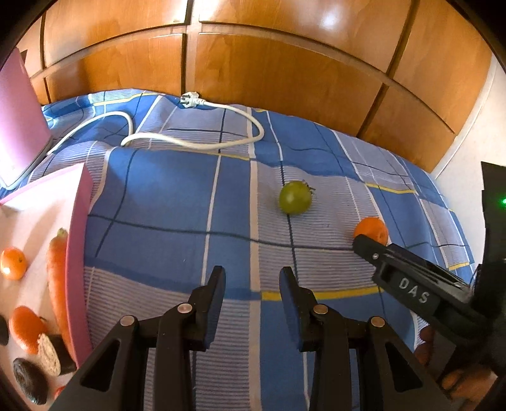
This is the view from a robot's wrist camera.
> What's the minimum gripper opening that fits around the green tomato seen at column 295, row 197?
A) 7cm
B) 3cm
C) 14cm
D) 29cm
B
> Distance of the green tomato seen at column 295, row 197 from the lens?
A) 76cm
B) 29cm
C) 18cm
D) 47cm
C
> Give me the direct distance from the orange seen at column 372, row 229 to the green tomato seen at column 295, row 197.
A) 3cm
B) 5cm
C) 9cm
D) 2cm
C
